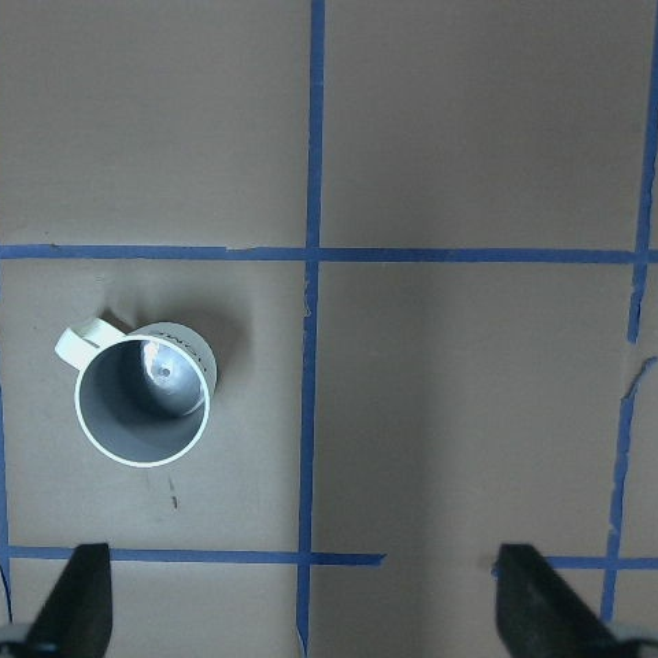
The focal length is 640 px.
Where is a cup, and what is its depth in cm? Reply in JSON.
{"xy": [144, 380], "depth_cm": 48.9}
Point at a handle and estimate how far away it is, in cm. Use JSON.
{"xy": [87, 339], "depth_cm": 44.6}
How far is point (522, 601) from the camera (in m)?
0.13
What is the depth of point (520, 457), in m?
0.49
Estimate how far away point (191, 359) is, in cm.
38.5
